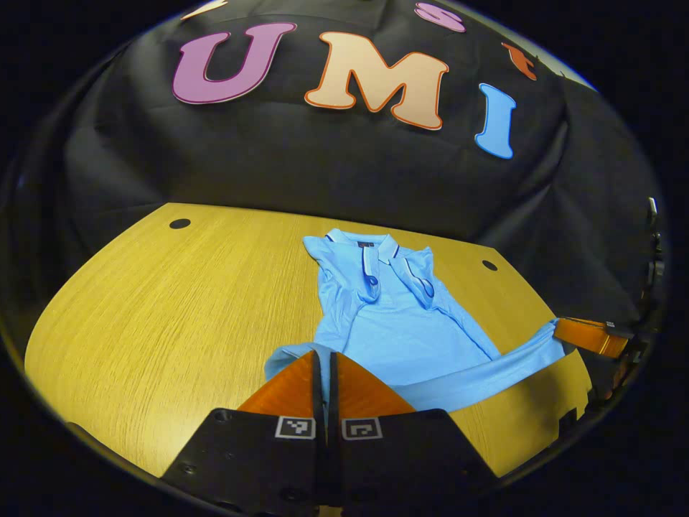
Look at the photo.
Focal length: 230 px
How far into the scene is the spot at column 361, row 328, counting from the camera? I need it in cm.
29.2 centimetres

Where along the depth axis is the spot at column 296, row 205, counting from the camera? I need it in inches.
22.5 inches

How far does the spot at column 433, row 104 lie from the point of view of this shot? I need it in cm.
41.2 centimetres

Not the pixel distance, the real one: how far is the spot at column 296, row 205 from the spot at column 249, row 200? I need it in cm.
12.8 centimetres

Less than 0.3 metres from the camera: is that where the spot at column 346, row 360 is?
yes

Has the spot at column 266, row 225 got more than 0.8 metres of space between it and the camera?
no

